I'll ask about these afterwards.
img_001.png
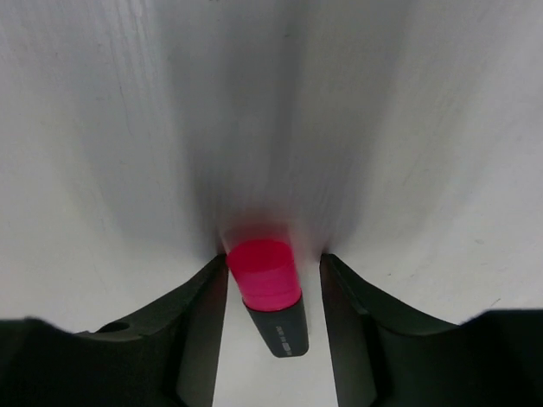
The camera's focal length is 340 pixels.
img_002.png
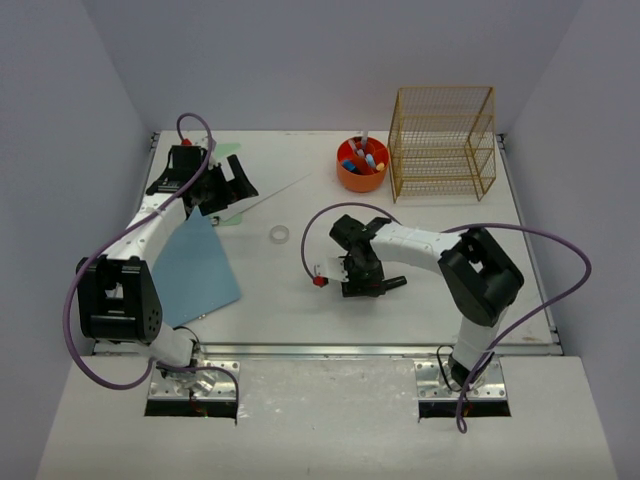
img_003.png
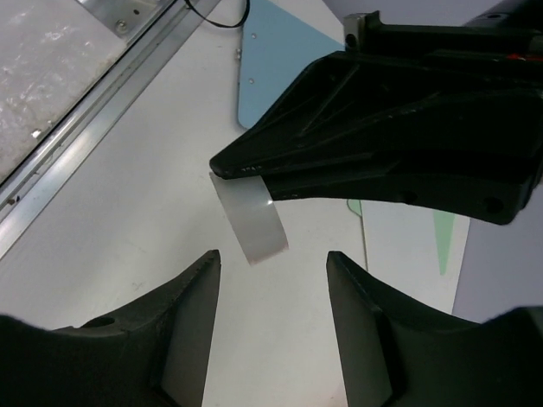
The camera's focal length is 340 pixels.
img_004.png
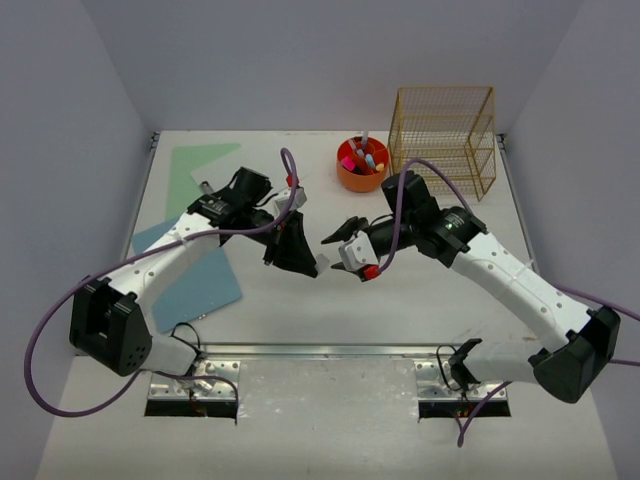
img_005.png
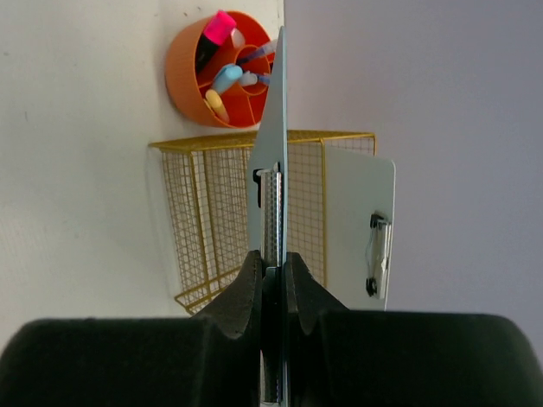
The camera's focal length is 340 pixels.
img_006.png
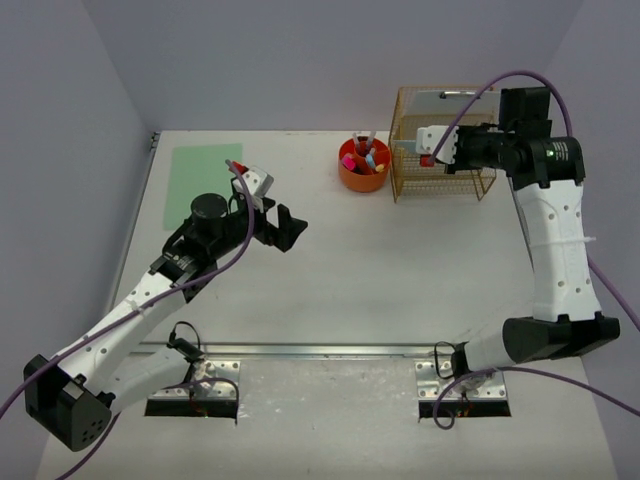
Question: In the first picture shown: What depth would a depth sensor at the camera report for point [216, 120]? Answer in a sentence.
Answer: In camera coordinates, point [216, 120] has a depth of 3.7 inches.

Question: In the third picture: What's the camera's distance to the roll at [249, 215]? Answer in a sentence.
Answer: The estimated depth of the roll at [249, 215] from the camera is 5.6 inches.

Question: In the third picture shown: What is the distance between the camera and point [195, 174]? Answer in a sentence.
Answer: The photo places point [195, 174] at a depth of 16.4 inches.

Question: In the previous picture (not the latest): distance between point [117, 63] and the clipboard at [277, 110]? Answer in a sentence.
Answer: The actual distance between point [117, 63] and the clipboard at [277, 110] is close to 14.8 inches.

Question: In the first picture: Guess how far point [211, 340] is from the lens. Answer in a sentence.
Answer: From where the picture was taken, point [211, 340] is about 4.3 inches away.

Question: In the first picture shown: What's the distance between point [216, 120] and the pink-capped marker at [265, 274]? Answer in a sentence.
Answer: The pink-capped marker at [265, 274] lies at a distance from point [216, 120] of about 2.3 inches.

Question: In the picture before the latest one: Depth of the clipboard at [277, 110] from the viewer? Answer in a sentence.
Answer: The clipboard at [277, 110] appears at a camera distance of 5.8 inches.

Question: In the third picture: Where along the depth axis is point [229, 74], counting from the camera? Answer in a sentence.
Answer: The distance from the camera to point [229, 74] is 18.4 inches.

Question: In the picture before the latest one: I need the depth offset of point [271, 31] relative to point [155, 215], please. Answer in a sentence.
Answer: Along the depth axis, point [271, 31] lies beyond point [155, 215] by 3.7 inches.

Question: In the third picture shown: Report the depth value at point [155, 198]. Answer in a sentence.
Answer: The range from the camera to point [155, 198] is 15.2 inches.

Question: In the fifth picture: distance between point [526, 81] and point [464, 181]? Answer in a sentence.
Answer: The segment joining point [526, 81] and point [464, 181] has a length of 5.5 inches.

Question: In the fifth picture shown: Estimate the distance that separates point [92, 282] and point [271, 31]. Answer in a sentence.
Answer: A straight line from point [92, 282] to point [271, 31] would be 19.6 inches long.

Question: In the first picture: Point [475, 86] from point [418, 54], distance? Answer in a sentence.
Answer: The Euclidean distance from point [475, 86] to point [418, 54] measures 0.8 inches.

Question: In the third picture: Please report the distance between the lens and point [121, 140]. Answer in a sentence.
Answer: Point [121, 140] sits 14.8 inches from the camera.

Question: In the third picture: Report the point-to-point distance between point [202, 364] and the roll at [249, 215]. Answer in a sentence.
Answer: Point [202, 364] and the roll at [249, 215] sit about 2.3 inches from each other.

